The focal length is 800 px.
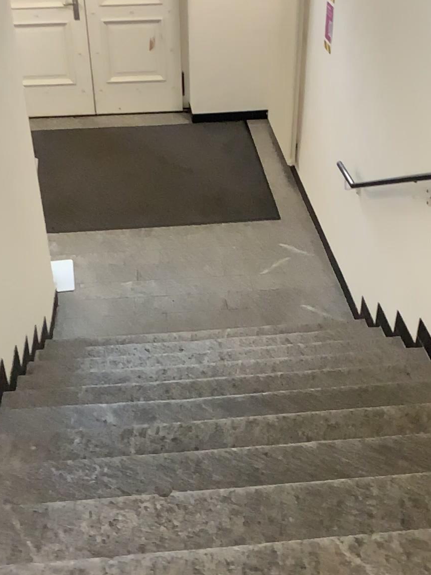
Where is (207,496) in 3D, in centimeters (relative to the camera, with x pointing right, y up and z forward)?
(-2, -55, 209)

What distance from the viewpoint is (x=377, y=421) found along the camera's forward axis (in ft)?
8.85

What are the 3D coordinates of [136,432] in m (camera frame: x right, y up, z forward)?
(-0.27, -0.49, 2.71)

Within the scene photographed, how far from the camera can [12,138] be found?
12.4 ft

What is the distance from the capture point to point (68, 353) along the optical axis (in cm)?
422

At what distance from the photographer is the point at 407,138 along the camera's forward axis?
387cm

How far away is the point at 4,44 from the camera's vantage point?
373cm

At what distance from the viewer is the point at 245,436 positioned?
2622 mm

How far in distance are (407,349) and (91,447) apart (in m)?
2.00

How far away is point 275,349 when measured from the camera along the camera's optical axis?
413 cm

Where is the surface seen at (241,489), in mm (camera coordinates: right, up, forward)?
(70, -540, 2129)

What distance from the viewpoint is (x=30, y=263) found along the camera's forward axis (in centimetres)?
394

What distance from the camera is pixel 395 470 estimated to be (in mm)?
2195

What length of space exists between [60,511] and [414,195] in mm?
2447
